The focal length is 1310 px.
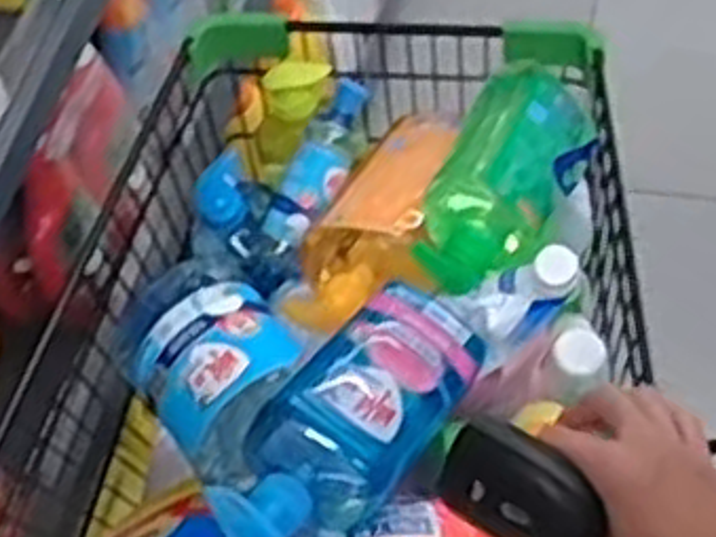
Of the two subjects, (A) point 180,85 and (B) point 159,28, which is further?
(B) point 159,28

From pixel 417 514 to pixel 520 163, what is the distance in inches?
12.13

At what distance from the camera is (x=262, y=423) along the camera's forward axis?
81.8cm

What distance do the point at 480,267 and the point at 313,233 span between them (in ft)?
0.51

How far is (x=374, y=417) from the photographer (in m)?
0.83

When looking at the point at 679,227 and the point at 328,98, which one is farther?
the point at 679,227

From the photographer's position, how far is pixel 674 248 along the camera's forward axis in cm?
205.3

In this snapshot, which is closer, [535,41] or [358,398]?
[358,398]

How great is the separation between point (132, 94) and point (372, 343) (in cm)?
54.0

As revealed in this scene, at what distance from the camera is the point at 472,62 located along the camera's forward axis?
114.1 cm

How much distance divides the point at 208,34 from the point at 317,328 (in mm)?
303

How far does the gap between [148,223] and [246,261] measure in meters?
0.09

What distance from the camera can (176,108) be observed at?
1131 mm

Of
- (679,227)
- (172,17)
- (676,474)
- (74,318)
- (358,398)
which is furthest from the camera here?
(679,227)

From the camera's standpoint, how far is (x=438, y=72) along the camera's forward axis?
1155 mm

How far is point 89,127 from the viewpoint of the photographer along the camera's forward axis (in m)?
1.22

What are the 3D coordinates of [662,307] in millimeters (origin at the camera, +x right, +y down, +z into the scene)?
(492, 63, 2095)

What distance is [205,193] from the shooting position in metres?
1.12

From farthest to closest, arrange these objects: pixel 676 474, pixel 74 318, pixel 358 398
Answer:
1. pixel 74 318
2. pixel 358 398
3. pixel 676 474

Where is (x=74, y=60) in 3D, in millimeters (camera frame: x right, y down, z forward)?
(-250, -185, 1171)

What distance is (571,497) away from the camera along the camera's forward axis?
27.75 inches

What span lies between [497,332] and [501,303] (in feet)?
0.07

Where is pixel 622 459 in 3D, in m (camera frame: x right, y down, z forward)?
(0.142, 0.103, 0.699)
